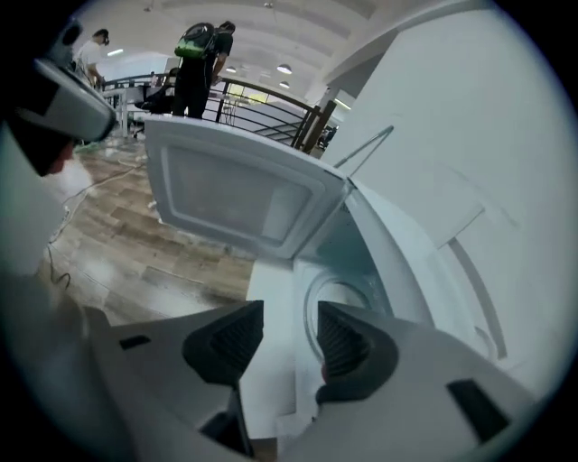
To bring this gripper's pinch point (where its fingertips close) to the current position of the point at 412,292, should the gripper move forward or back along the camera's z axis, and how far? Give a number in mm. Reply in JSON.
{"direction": "back", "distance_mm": 28}

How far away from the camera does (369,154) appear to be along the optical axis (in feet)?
2.028

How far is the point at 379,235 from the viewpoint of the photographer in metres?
0.129

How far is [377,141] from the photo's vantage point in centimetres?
56.5

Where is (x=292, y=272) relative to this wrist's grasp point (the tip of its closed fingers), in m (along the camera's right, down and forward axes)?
(0.012, 0.047, 0.229)

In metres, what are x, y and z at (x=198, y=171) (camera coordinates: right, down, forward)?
(-0.151, -0.099, 0.188)

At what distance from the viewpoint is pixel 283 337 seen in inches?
8.98

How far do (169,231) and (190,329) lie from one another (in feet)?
2.943

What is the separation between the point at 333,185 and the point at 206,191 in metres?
0.218

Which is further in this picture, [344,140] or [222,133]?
[344,140]

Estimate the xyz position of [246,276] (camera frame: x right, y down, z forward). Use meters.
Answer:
(-0.239, 0.241, 0.702)

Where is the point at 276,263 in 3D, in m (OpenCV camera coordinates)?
(-0.034, 0.078, 0.337)

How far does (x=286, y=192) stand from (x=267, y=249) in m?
0.152

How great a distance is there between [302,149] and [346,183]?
2.522m

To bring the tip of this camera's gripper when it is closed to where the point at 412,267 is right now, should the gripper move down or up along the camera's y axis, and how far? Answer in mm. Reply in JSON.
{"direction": "up", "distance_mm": 24}

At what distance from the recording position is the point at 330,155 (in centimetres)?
105.6

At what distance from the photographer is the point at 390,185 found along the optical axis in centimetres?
46.9

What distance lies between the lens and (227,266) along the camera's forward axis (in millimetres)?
690

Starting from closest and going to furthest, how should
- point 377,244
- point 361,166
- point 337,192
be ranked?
point 377,244, point 337,192, point 361,166

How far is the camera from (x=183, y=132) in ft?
0.449

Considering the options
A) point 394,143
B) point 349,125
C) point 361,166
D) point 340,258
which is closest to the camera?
point 340,258

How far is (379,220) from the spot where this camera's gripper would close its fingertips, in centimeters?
13.0

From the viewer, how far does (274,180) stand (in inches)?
7.86

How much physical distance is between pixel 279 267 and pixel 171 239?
27.85 inches

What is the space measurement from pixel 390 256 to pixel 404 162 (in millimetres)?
562

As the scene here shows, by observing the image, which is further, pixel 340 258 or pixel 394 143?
pixel 394 143

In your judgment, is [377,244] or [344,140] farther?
[344,140]
